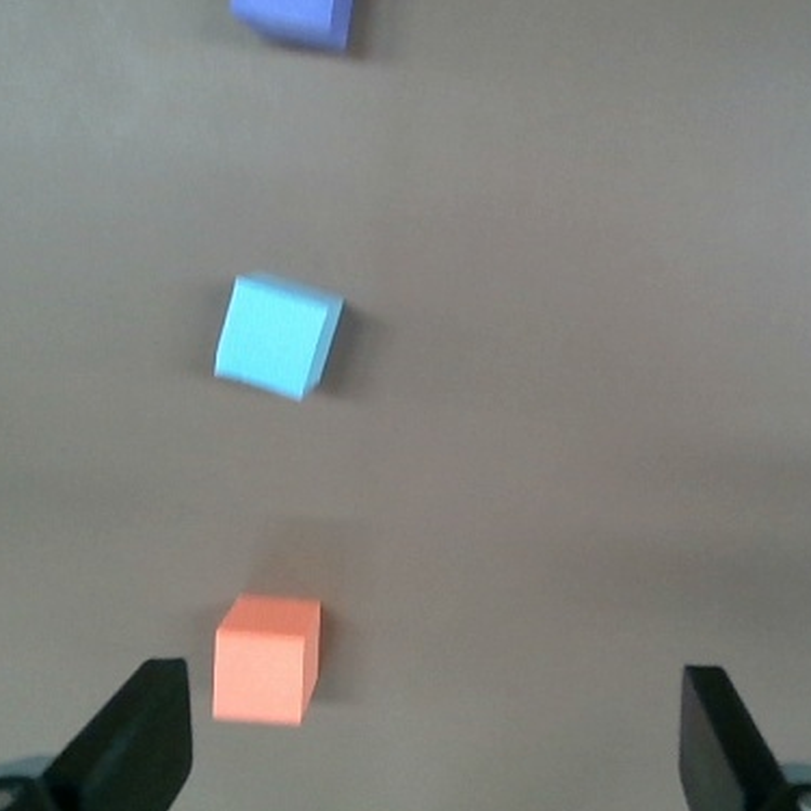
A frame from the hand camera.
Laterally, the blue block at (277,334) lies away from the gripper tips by 12.4cm to the left.
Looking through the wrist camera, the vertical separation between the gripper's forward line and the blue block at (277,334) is 4.6cm up.
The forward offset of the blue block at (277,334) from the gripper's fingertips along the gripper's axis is 36.8cm.
